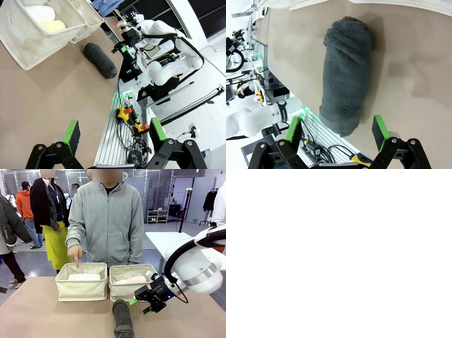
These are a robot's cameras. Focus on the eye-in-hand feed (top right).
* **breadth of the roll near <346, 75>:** 78 mm
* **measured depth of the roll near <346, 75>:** 188 mm
